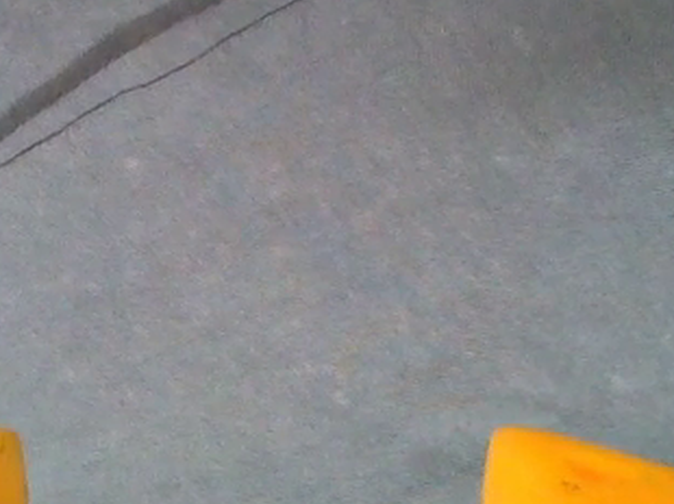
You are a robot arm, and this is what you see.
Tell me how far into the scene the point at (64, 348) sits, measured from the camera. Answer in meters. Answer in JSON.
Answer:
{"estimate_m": 0.177}
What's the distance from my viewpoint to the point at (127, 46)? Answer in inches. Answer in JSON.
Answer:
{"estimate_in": 5.6}
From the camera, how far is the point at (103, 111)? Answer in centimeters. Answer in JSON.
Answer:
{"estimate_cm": 14.9}
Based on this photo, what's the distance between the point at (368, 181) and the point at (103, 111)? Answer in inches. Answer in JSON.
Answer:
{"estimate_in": 1.9}
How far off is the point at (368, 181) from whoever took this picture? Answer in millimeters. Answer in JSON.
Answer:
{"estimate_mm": 147}
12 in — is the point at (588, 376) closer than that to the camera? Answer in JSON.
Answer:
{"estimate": true}
